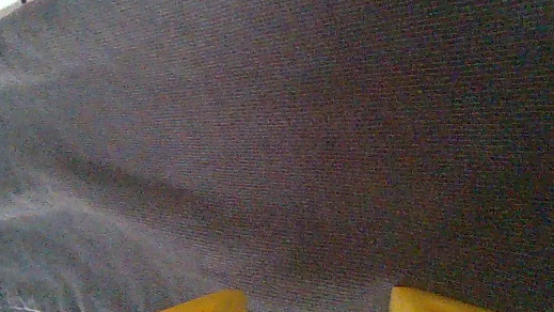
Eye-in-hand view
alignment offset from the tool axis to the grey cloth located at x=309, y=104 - 0.00 m to the left, 0.04 m up.
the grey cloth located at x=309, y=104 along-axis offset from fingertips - 0.02 m.
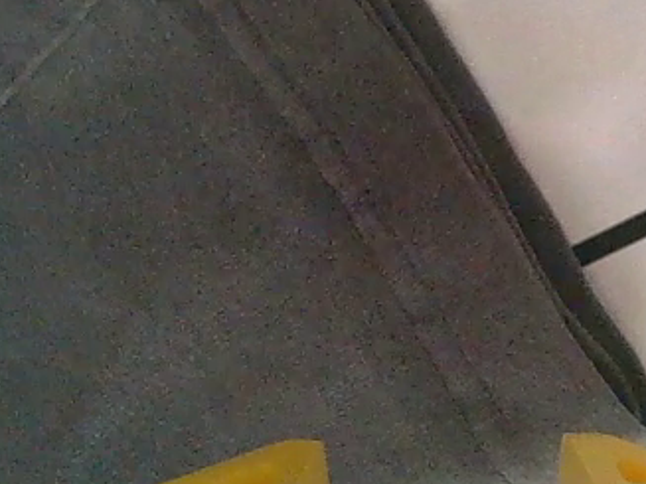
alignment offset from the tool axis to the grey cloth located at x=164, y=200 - 0.05 m to the left, 0.00 m up.
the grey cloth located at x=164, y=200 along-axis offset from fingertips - 0.06 m.
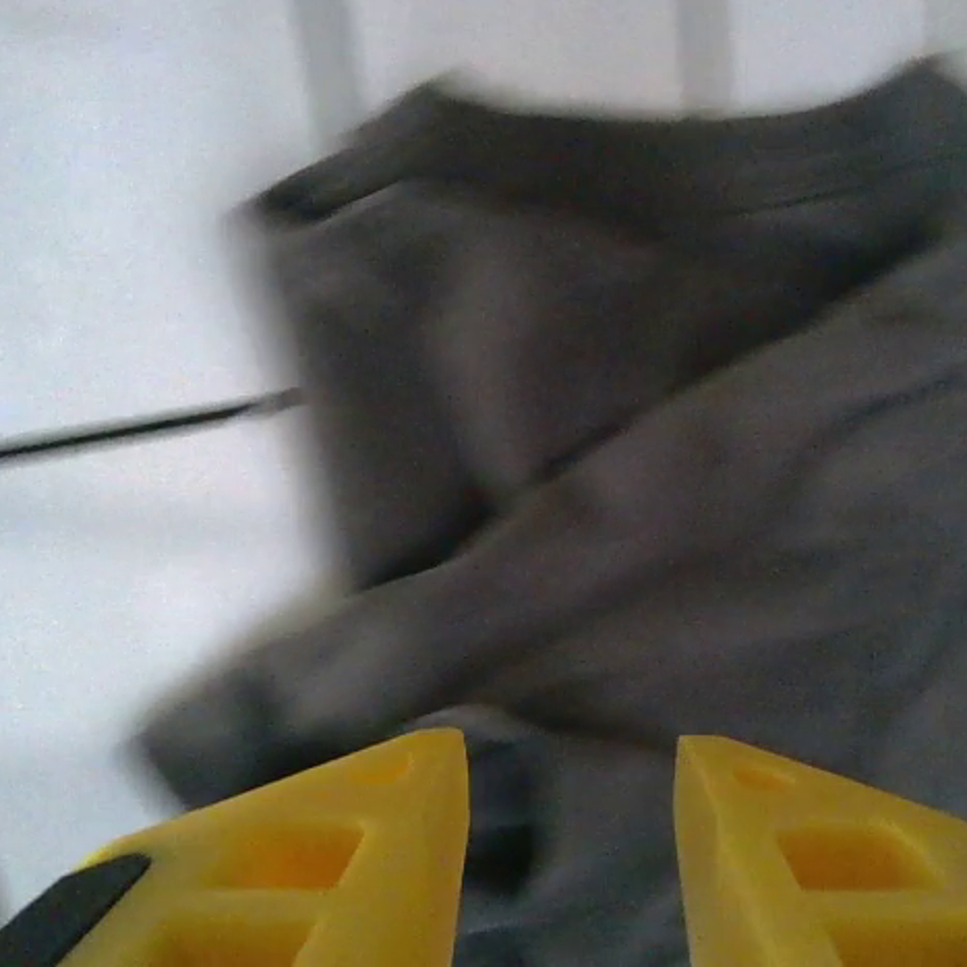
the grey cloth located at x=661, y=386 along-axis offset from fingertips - 0.13 m.
